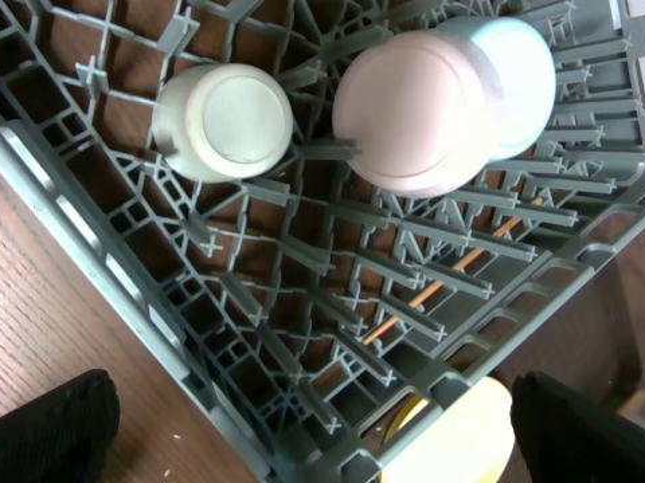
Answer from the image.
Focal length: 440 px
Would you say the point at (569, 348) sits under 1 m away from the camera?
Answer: Yes
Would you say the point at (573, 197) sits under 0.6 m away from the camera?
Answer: Yes
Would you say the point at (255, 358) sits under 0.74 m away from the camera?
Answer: Yes
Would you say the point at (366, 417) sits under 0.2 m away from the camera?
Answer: No
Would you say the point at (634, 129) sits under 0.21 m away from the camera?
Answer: No
